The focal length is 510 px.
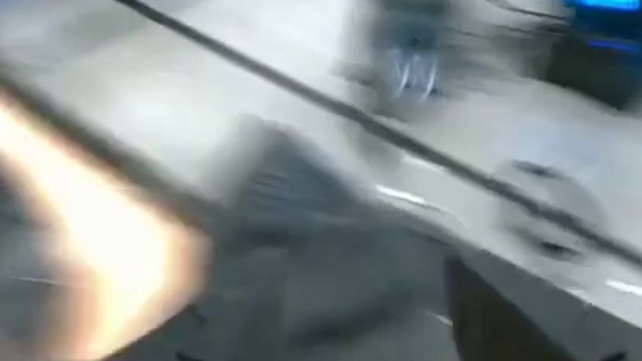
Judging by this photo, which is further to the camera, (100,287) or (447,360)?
(100,287)

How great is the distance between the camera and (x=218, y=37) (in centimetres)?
214.4

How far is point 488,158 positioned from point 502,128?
0.200m

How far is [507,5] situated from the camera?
225.4cm

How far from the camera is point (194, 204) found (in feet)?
1.343

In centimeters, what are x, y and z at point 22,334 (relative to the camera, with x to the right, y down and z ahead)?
(-17.9, 9.3, 30.3)

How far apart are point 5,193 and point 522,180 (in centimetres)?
164.4

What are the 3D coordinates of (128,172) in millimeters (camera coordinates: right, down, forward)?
(-165, -7, 433)

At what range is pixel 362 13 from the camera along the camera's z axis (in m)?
2.401

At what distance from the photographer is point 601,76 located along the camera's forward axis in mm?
1993

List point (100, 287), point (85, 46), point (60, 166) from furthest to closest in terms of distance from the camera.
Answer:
point (85, 46), point (60, 166), point (100, 287)

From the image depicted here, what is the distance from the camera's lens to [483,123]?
192.4 centimetres

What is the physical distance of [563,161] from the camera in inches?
71.71

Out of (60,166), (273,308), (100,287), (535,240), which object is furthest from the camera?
(535,240)

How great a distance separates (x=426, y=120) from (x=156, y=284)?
1.658m

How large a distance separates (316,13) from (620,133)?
1377 millimetres

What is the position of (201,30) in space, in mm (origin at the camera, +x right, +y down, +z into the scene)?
(-515, -644, 2171)

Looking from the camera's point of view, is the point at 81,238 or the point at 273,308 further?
the point at 81,238

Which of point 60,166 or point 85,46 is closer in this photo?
point 60,166

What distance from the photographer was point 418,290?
1.080 ft

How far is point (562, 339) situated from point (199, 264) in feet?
1.122

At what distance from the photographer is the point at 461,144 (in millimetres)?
1833

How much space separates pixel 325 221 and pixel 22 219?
225 mm
